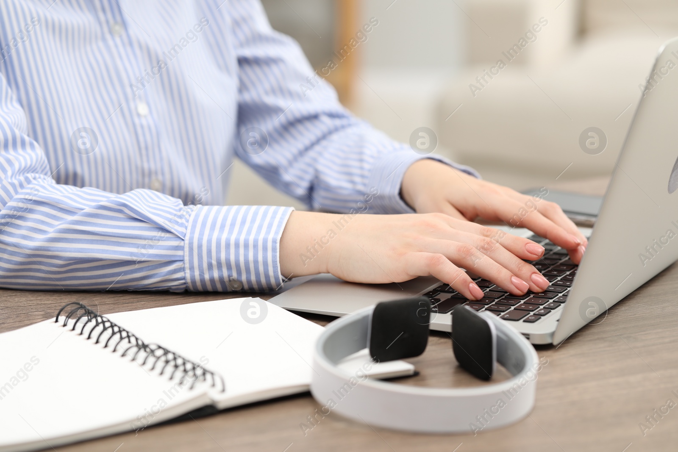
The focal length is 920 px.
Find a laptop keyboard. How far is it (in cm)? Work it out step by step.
Location: (516, 303)
Edge pixels: (432, 311), (576, 274)
Size in pixels = sqrt((576 - 432)**2 + (311 - 274)**2) = 149 px
Real size ~ 13.1 cm
Distance = focal length * real size / size in pixels = 920 * 13.1 / 149 = 80.9 cm
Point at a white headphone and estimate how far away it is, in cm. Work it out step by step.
Location: (410, 342)
Edge pixels: (315, 362), (534, 378)
Size in pixels = sqrt((534 - 315)**2 + (378 - 362)**2) = 220 px
Real size ~ 15.3 cm
Distance = focal length * real size / size in pixels = 920 * 15.3 / 220 = 64.0 cm
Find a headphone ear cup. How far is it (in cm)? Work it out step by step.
Location: (474, 342)
Edge pixels: (462, 305), (486, 379)
Size in pixels = sqrt((486 - 462)**2 + (379 - 305)**2) = 78 px
Real size ~ 5.7 cm
Distance = focal length * real size / size in pixels = 920 * 5.7 / 78 = 67.2 cm
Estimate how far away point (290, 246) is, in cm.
88.6
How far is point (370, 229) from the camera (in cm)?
88.8
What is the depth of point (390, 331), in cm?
68.2
